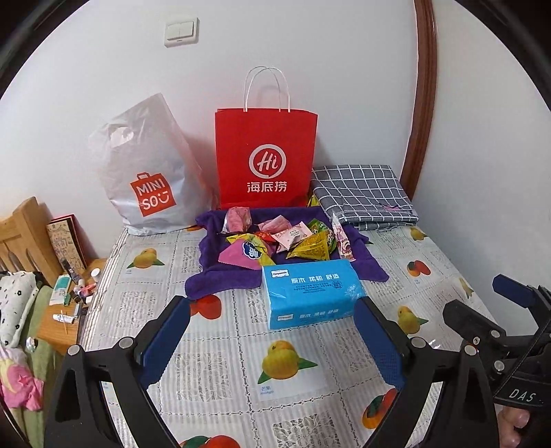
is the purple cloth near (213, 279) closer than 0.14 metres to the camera No
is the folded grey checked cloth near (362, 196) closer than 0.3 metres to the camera No
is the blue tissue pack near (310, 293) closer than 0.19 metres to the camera No
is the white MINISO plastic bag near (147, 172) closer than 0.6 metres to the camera Yes
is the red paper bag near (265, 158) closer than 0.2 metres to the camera No
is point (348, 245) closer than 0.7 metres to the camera Yes
